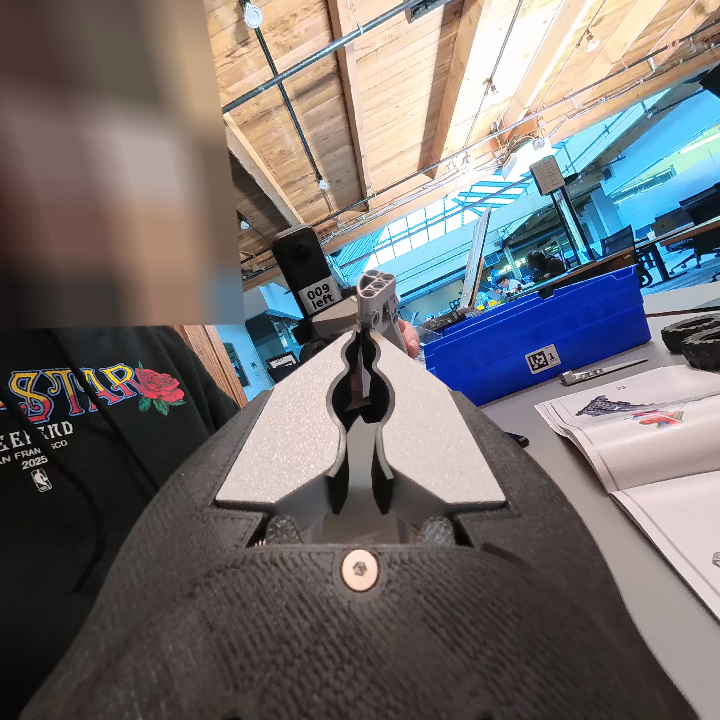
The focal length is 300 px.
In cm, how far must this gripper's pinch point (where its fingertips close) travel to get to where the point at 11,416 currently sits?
24.1

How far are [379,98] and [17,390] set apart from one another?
441.8 centimetres

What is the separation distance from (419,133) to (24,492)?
17.580 feet

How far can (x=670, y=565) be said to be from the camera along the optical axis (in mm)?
129

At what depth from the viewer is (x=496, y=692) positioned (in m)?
0.038

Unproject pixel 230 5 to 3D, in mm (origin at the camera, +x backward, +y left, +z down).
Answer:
(-2122, 913, -2489)

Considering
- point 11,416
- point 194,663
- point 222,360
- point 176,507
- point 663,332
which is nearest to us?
point 194,663

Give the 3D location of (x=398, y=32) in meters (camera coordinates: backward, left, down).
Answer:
(-2.788, -0.358, -3.026)

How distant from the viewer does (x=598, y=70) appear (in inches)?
165.89

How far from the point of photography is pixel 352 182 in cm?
475.0

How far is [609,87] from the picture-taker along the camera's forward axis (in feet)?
14.872

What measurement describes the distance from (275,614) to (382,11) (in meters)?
3.843

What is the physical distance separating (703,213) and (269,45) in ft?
14.978

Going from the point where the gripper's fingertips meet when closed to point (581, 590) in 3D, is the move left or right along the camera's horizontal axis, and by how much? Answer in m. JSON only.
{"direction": "right", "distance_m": 0.037}

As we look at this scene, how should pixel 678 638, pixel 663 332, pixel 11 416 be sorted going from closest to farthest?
pixel 678 638, pixel 11 416, pixel 663 332

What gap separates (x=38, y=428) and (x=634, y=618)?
0.344 meters

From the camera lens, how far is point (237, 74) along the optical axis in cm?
258.8

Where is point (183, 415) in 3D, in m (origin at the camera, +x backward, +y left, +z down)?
(-0.322, 0.188, 0.059)

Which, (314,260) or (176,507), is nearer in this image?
(176,507)

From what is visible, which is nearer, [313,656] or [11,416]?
[313,656]

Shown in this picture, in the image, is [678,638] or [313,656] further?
[678,638]

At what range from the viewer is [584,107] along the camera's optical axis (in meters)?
4.645

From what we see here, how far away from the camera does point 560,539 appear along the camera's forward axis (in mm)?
58

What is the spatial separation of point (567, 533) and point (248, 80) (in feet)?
12.296

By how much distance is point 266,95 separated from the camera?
286.1cm

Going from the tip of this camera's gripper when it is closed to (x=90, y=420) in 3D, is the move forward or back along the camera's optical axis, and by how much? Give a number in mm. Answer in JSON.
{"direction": "forward", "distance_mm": 92}

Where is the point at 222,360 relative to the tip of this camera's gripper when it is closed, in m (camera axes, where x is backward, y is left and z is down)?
(-0.757, 0.415, 0.015)
